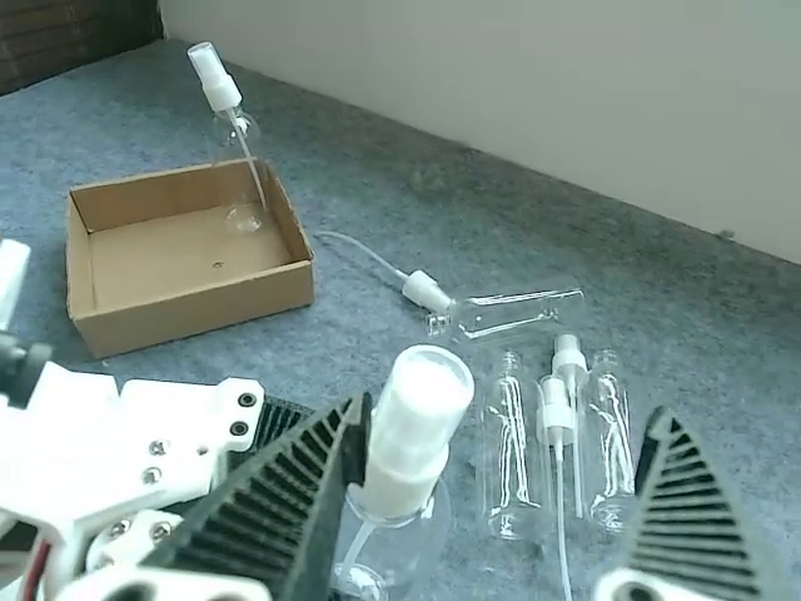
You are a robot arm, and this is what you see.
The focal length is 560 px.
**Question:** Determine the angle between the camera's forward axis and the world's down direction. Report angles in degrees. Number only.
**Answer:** 44

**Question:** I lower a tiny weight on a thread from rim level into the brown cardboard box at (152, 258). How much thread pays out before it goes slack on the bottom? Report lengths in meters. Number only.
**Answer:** 0.041

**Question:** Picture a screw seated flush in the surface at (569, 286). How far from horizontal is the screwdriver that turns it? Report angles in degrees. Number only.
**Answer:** 90

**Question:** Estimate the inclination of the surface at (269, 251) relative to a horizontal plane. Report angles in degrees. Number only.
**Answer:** 0

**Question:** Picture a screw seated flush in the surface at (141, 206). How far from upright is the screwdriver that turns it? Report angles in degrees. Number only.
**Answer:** 89

